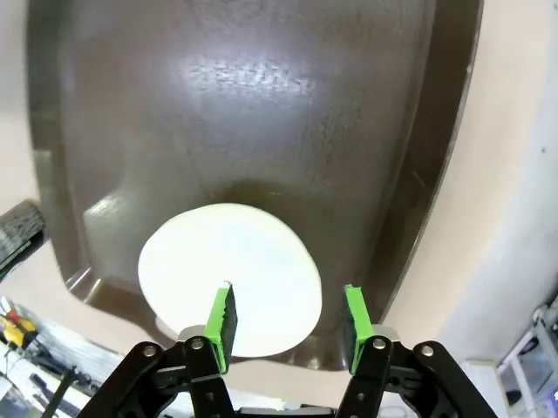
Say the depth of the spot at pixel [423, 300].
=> Around 21.2 centimeters.
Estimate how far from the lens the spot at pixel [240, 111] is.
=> About 17.7 centimeters.
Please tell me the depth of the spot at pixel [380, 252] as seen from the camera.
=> Estimated at 20.1 centimeters.
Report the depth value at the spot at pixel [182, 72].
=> Depth: 17.3 centimeters.
